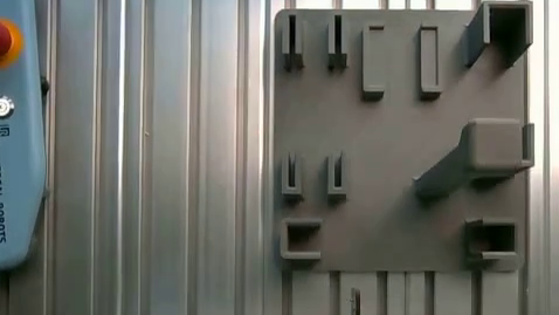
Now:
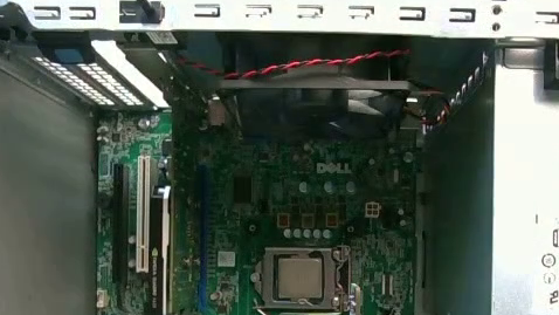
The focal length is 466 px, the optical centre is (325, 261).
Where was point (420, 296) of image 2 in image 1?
out of view
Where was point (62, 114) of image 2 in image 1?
out of view
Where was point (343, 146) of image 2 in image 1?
out of view
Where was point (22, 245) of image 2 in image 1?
out of view
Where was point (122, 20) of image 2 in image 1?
out of view
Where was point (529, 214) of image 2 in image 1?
out of view
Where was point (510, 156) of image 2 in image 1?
out of view
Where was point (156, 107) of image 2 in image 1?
out of view
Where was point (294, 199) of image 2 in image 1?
out of view
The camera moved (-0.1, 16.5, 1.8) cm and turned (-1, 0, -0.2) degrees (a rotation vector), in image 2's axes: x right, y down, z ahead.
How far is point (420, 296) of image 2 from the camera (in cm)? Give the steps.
Same point in image 1: out of view, so can't triangulate
Depth: about 36.4 cm
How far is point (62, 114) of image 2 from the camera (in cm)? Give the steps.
Same point in image 1: out of view, so can't triangulate
Depth: about 31.6 cm
